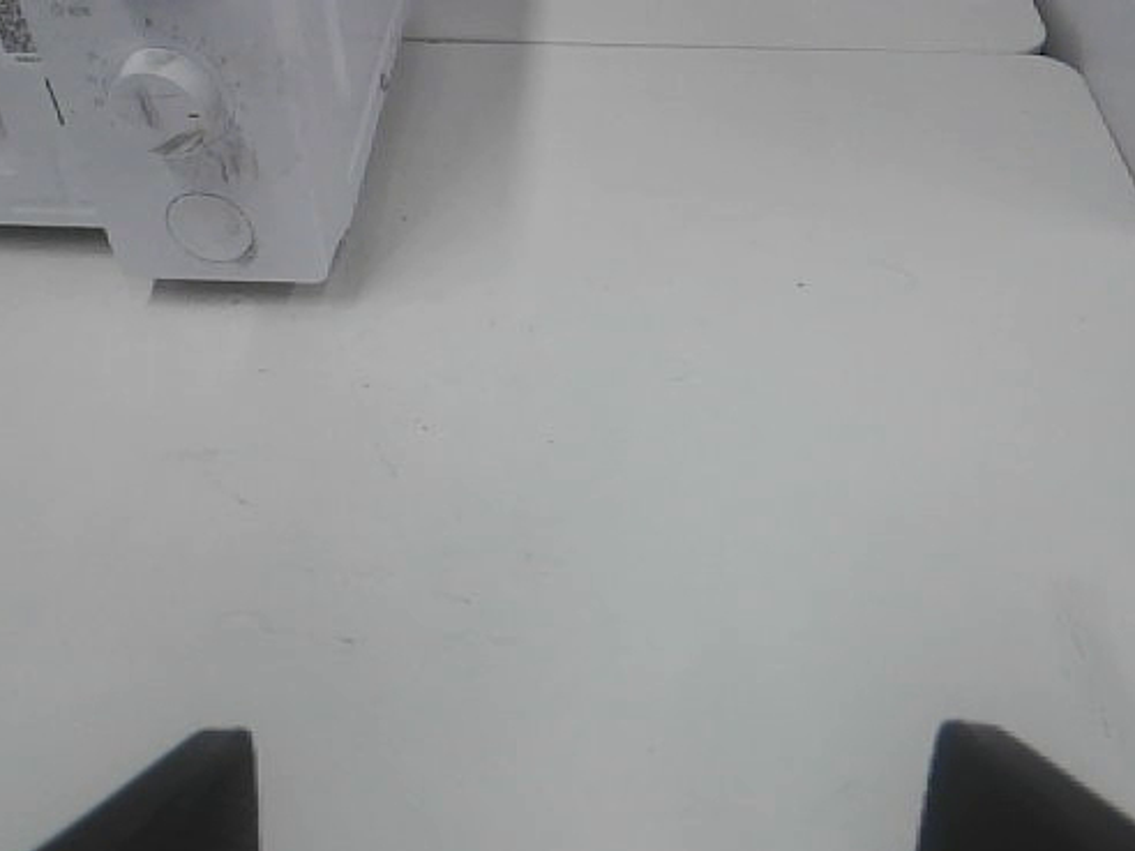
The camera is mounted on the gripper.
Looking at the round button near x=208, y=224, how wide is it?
roughly 36mm

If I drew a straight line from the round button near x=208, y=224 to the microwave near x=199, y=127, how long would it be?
Somewhere around 60mm.

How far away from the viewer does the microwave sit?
445mm.

